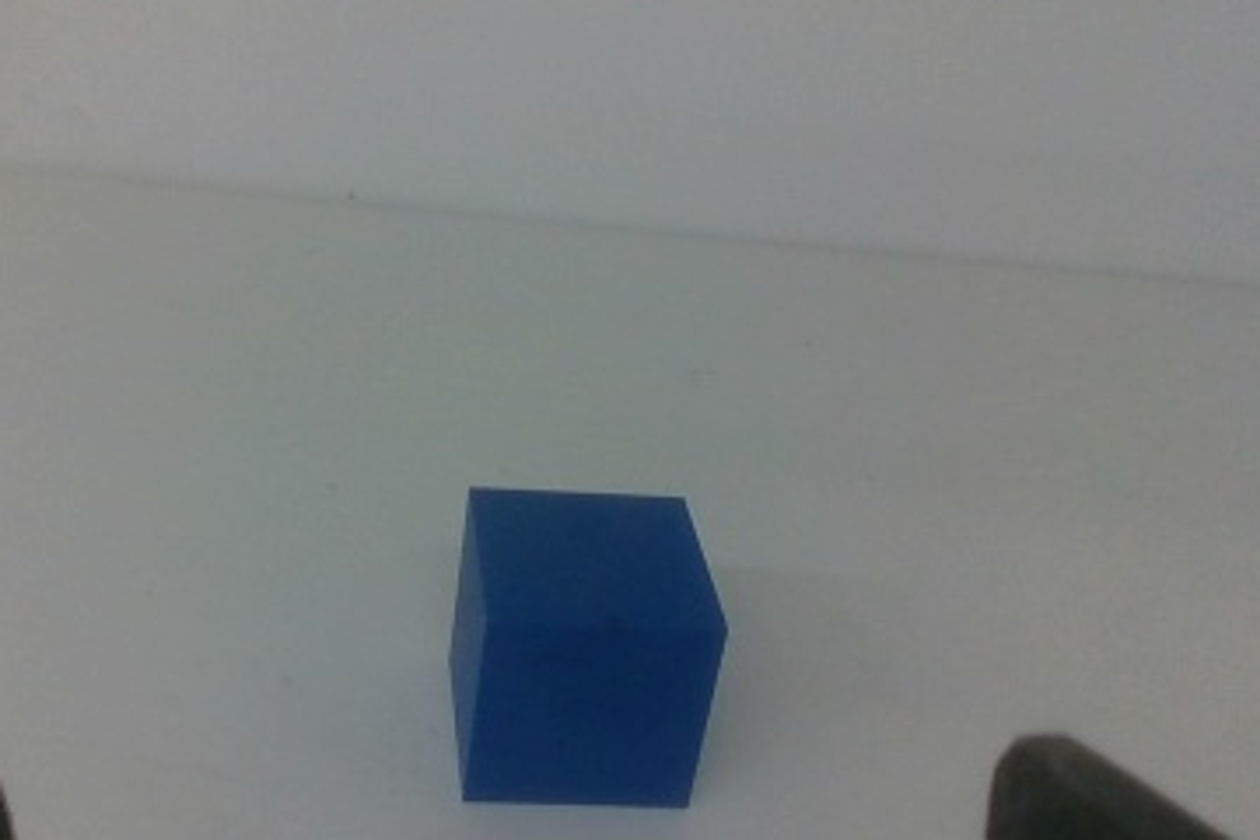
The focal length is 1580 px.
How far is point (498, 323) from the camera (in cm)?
55.5
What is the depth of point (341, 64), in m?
0.60
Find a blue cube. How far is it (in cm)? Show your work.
Location: (586, 638)
Edges: (582, 804), (596, 493)
Apparent size = √((596 - 582)² + (804 - 493)²) = 311 px
Physical size ≈ 6.8 cm
Distance from the camera = focal length × physical size / apparent size = 1580 × 6.8 / 311 = 34.5 cm
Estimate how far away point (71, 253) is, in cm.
57.5
